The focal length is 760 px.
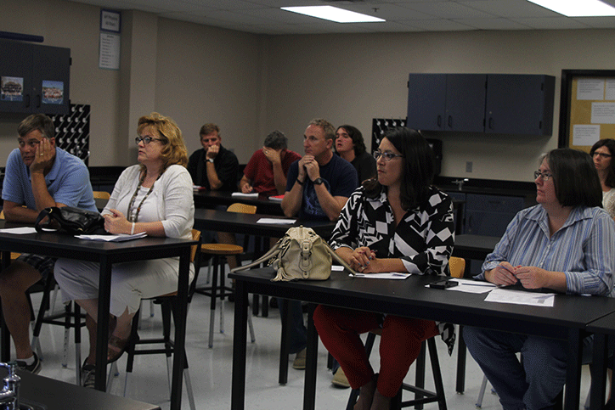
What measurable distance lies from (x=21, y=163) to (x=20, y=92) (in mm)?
3078

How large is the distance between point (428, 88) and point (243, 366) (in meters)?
6.15

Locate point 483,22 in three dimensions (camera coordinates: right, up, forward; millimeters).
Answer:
(1831, 1898, 7907)

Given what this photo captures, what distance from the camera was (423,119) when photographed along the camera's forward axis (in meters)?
8.63

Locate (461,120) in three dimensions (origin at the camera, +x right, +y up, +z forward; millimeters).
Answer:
(1701, 938, 8419)

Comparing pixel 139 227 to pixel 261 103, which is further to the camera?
pixel 261 103

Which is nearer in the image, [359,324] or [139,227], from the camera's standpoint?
[359,324]

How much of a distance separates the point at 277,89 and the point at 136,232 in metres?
6.71

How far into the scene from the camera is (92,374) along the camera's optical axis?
355 centimetres

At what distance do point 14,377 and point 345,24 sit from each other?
7541 mm

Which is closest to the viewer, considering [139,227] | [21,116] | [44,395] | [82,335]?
[44,395]

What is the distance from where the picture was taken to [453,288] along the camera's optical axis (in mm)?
2811

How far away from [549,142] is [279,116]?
3.49m

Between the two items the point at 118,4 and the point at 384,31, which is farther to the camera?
the point at 384,31

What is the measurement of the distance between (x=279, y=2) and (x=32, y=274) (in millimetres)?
4181

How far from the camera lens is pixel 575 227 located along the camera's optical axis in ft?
9.59

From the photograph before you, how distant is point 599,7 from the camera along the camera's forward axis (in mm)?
6778

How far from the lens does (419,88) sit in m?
8.62

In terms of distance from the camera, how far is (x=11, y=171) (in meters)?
4.10

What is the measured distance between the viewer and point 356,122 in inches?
371

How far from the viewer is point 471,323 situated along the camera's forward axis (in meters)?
2.47

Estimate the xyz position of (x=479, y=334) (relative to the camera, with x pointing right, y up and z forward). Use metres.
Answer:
(0.65, -0.49, 2.89)

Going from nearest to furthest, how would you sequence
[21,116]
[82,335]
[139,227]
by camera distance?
[139,227]
[82,335]
[21,116]
